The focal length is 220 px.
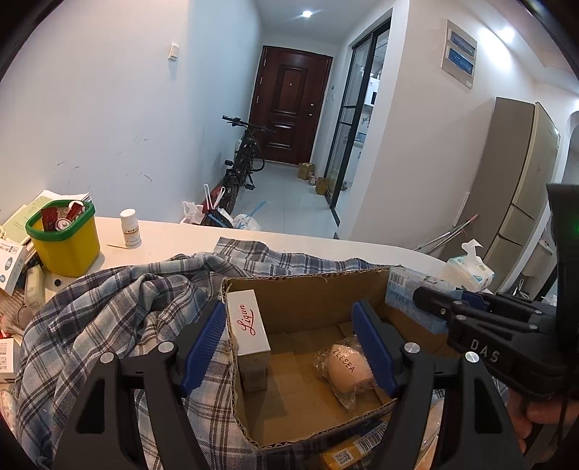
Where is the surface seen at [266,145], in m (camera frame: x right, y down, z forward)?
(-0.402, -1.765, 3.706)

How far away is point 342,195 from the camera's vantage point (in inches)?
104.57

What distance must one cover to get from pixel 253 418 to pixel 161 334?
0.117 metres

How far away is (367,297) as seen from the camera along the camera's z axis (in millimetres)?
243

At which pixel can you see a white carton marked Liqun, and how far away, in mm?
(248,325), 145 mm

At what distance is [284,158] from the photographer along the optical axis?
383.7cm

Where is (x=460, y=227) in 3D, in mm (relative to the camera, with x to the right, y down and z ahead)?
(1374, -137, 1401)

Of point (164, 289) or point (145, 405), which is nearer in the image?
point (145, 405)

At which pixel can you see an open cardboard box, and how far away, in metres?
(300,300), 0.209 metres

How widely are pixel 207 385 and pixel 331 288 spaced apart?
159 mm

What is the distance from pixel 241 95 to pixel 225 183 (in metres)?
1.656

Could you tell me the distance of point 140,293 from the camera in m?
0.206

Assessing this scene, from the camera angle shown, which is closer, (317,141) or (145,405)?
(145,405)

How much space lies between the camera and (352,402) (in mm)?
175

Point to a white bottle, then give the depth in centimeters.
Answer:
(130,228), 30.7 centimeters

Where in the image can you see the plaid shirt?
(109, 307)

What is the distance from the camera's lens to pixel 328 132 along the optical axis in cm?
294.5

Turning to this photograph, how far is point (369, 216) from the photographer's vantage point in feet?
4.954

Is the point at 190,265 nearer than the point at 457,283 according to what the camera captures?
Yes

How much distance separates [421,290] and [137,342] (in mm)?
282

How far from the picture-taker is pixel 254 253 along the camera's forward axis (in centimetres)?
36.8
